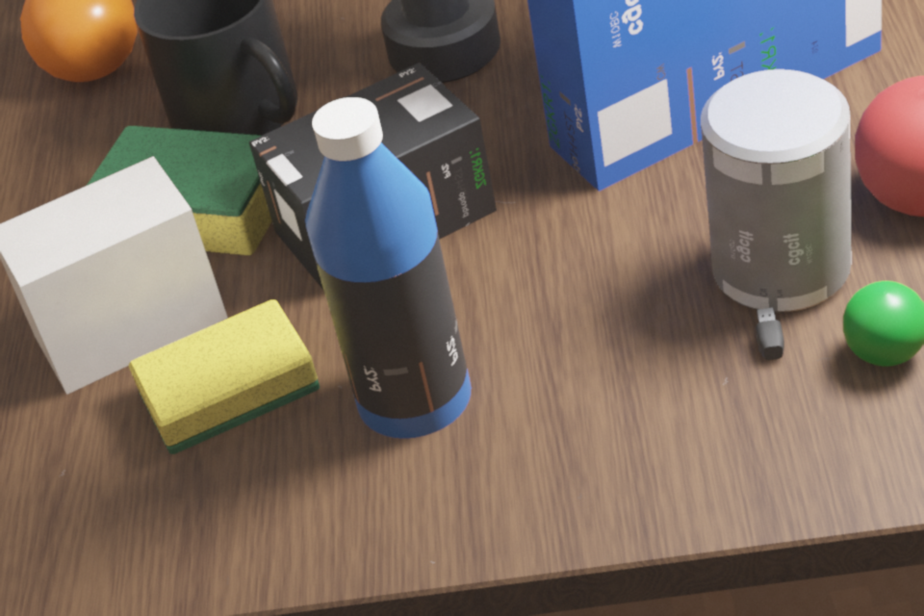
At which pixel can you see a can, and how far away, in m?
(778,189), 0.897 m

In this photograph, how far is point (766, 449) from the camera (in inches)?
35.16

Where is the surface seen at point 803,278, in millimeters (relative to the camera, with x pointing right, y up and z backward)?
(177, 15, -939)

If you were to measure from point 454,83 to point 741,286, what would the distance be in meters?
0.284

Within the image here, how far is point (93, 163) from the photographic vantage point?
1152 mm

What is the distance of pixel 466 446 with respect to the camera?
92.6cm

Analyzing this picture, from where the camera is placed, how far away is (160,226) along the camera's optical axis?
3.169 feet

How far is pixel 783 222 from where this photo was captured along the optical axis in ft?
2.993

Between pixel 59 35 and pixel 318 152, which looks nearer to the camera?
pixel 318 152

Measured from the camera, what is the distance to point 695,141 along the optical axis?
107.2 cm

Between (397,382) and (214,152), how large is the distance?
0.244 metres

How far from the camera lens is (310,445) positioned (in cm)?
94.3

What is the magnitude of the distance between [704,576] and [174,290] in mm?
333

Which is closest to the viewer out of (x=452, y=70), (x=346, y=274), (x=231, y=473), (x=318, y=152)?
(x=346, y=274)

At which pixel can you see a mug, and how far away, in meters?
(218,64), 1.098 meters

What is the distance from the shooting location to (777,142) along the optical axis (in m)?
0.890

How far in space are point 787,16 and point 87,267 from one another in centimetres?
42.5

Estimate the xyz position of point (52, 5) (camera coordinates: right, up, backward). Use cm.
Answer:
(-26.5, 19.6, -117.3)

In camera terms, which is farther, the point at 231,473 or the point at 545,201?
the point at 545,201
